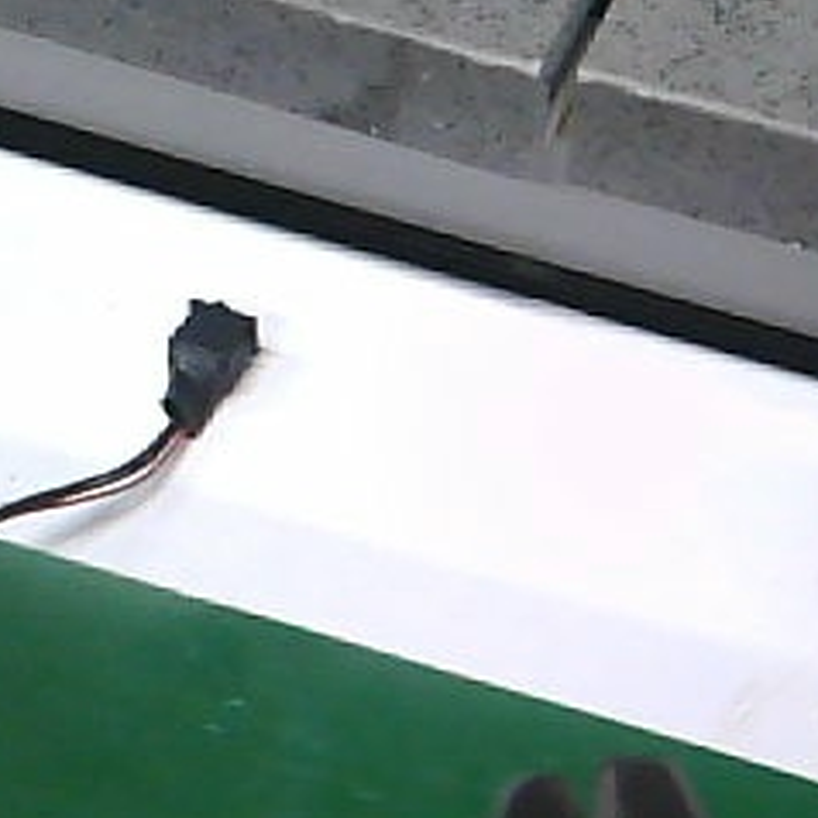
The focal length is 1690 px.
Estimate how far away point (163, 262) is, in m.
0.521
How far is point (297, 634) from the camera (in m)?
0.357
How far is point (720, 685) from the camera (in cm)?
44.1
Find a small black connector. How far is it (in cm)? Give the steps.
Location: (218, 341)
Edge pixels: (172, 422), (233, 311)
Size in pixels = √((233 − 172)² + (422 − 311)²) = 127 px
Actual size ≈ 3.9 cm
Depth = focal length × actual size / size in pixels = 1690 × 3.9 / 127 = 51.9 cm
